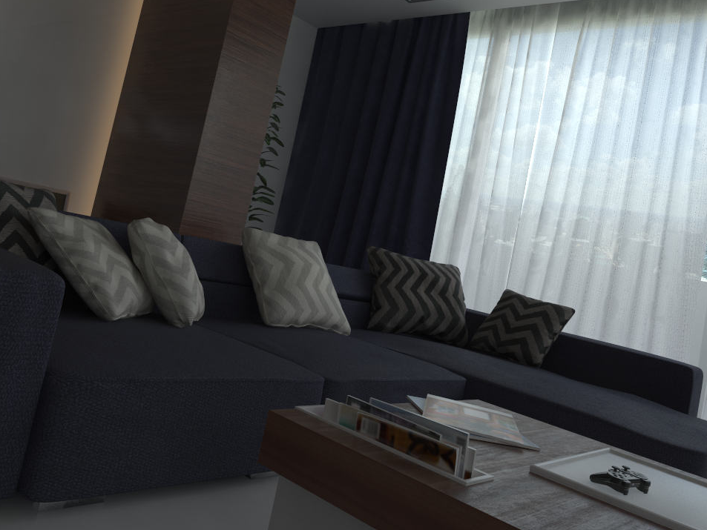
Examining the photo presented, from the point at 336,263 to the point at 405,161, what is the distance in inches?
38.4

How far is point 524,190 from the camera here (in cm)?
422

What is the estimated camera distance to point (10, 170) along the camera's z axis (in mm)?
4076

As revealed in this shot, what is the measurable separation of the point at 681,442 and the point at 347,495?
152 cm

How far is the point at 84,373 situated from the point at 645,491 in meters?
1.15

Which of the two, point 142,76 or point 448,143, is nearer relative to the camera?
point 142,76

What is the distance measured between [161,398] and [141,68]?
3284mm

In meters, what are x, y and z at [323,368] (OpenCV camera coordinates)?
(-0.09, 0.33, 2.12)

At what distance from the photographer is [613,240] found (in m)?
3.85

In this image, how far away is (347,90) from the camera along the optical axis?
17.4 feet

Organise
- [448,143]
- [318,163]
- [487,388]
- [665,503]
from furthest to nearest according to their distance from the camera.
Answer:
[318,163] → [448,143] → [487,388] → [665,503]

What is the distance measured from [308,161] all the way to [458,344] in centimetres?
251

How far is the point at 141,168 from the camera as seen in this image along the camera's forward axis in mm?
4067

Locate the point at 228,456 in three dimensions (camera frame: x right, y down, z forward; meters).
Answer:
(-0.32, 0.49, 1.74)

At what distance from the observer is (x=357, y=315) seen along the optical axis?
11.2ft

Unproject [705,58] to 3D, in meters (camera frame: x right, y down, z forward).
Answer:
(1.97, -1.15, 3.57)

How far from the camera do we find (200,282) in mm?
2431

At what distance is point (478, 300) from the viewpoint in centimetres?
432

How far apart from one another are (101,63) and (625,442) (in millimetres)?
3904

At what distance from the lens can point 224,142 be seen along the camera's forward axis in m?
3.83

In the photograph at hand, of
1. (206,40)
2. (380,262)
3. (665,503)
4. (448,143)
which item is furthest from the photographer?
(448,143)

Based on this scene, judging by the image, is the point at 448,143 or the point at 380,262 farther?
the point at 448,143

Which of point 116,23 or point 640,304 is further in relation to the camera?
point 116,23
